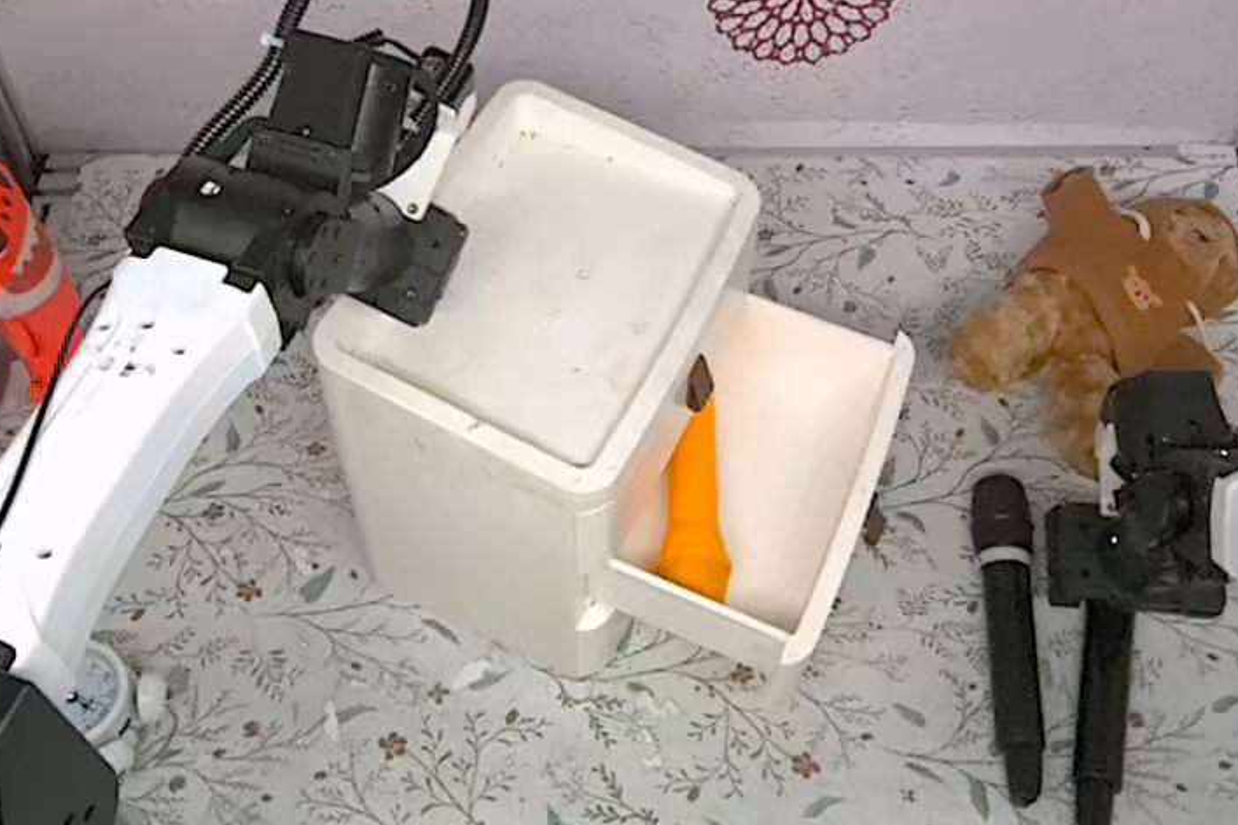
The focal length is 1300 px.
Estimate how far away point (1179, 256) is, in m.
1.043
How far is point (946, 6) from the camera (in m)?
1.161
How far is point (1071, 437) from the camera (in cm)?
95.8
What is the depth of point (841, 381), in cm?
91.9
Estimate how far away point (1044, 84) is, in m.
1.240
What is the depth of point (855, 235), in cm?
118.5
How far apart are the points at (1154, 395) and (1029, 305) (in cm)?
21.2
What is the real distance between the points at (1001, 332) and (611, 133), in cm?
33.3
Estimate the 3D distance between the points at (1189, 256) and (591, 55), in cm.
54.0
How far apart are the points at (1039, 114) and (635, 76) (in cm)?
39.7
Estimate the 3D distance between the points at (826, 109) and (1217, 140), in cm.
39.5
